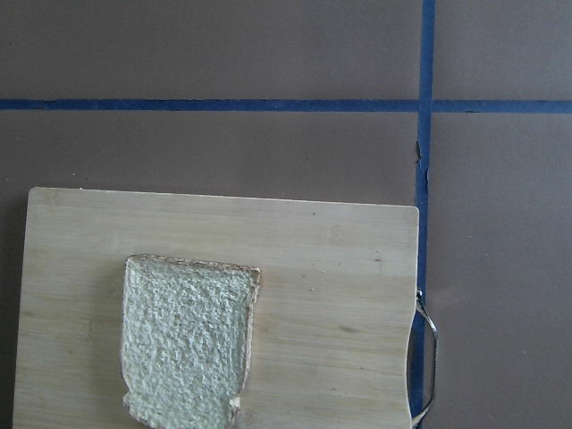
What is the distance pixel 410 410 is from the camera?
1.093 ft

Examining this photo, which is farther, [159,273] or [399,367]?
[159,273]

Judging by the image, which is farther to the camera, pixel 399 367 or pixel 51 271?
pixel 51 271

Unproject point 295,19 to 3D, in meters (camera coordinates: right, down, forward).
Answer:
(0.007, -0.171, 0.364)

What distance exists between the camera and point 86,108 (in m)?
0.388

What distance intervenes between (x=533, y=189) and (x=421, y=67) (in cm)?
13.5

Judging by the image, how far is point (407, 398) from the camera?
32.6 cm

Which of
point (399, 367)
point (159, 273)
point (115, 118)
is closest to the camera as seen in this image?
point (399, 367)

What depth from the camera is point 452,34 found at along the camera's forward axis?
0.347 m

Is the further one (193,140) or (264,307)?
(193,140)

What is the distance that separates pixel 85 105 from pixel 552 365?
0.460 metres

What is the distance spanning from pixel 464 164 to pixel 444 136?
0.092ft

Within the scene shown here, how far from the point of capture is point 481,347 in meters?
0.331

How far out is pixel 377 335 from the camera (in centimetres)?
33.1

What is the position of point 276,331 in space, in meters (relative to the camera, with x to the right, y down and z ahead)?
(-0.009, 0.097, 0.341)

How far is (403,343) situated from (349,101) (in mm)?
206

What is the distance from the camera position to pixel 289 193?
35.7 centimetres

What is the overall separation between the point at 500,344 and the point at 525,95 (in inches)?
8.01

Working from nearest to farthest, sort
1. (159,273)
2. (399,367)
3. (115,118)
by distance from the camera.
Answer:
(399,367) → (159,273) → (115,118)

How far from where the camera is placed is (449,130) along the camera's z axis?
34.4 centimetres

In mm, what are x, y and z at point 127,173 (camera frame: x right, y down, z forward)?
(-147, -36, 379)

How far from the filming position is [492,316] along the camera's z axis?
33.1 centimetres

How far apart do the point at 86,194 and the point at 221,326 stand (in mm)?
170
